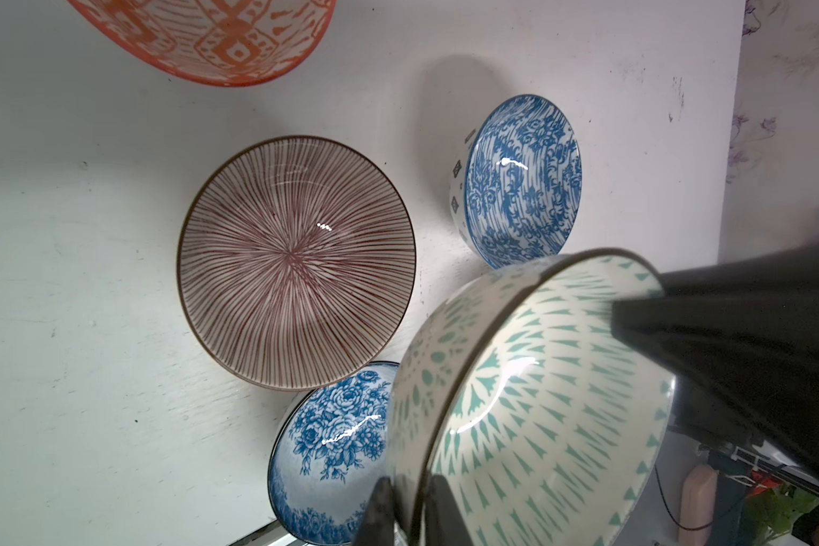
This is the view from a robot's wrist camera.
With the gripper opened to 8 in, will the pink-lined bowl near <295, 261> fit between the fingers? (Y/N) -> Y
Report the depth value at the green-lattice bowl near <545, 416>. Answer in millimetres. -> roughly 157 mm
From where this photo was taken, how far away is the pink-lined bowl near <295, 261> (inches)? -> roughly 8.4 in
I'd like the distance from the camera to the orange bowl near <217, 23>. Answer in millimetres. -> roughly 187 mm
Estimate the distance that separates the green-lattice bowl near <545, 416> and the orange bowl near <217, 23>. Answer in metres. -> roughly 0.244 m
